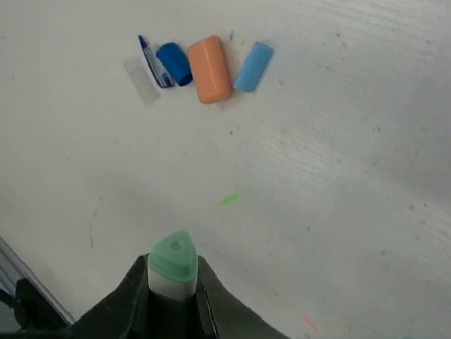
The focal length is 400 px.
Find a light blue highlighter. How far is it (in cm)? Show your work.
Pixel: (261, 53)
Edge pixels: (242, 90), (265, 44)
Apparent size = √((265 - 242)² + (90 - 44)²) = 51 px
True size ≈ 3.0 cm
Distance = focal length · true size / apparent size = 400 · 3.0 / 51 = 23.5 cm
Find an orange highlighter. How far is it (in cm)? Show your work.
Pixel: (206, 55)
Edge pixels: (202, 40), (217, 101)
Apparent size = √((217 - 202)² + (101 - 40)²) = 63 px
True size ≈ 4.0 cm
Distance = focal length · true size / apparent size = 400 · 4.0 / 63 = 25.4 cm
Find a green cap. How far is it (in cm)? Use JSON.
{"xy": [172, 258], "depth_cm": 11.7}
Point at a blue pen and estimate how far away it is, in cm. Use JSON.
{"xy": [163, 79], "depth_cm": 30.1}
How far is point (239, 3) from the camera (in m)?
0.252
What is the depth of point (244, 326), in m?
0.088
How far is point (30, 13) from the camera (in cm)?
41.1
